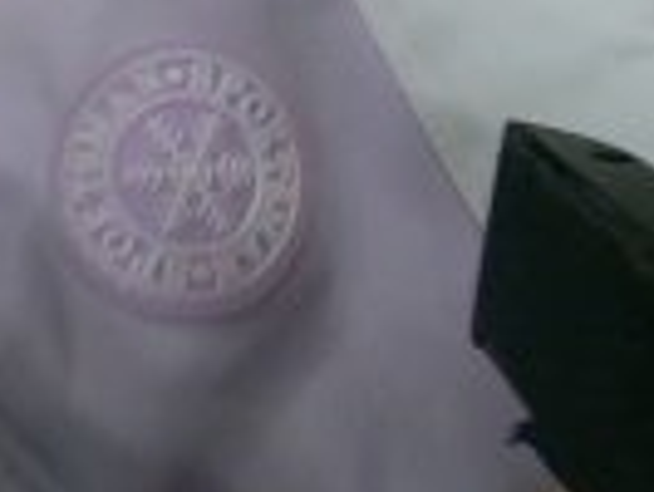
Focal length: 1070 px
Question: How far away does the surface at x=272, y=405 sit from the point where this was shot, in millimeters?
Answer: 132 millimeters.

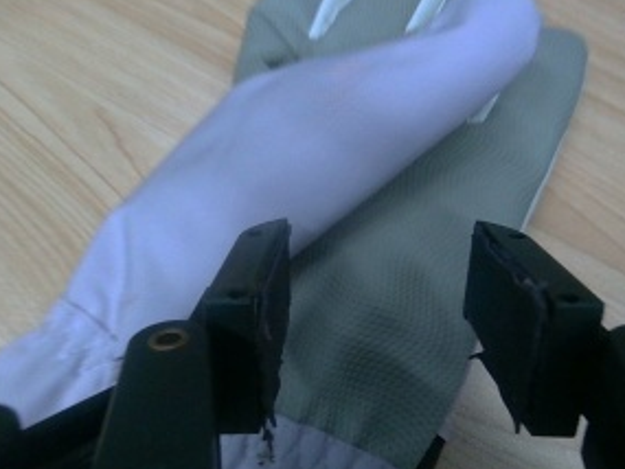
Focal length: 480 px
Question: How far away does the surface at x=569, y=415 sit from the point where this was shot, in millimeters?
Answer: 73 millimeters.

